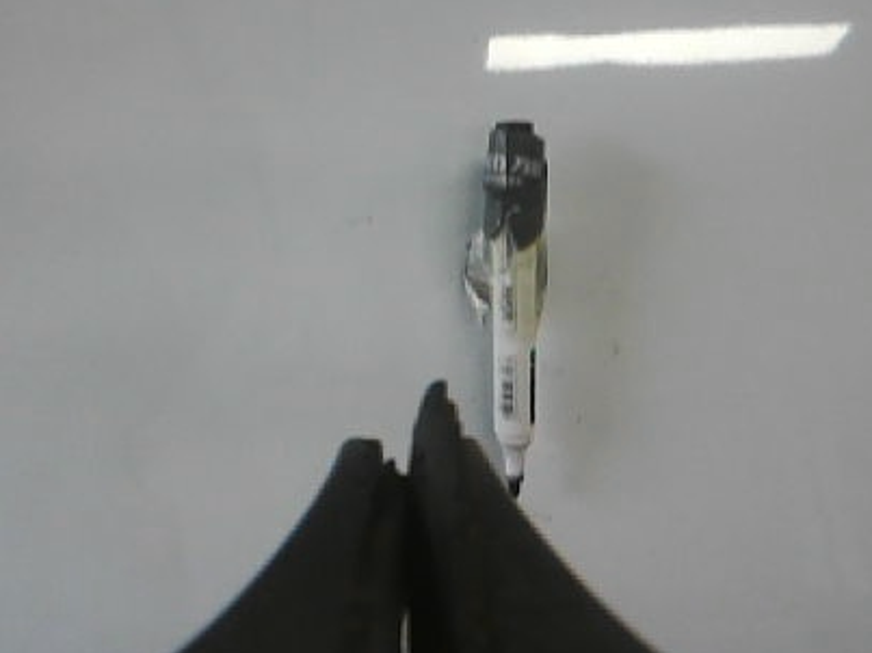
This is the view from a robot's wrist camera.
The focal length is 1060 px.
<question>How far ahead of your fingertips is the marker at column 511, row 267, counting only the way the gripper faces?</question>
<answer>23.6 cm.</answer>
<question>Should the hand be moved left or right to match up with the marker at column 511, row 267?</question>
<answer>Right.</answer>
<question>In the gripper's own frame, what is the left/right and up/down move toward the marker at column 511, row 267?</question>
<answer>3.6 cm to the right, then 5.0 cm down.</answer>
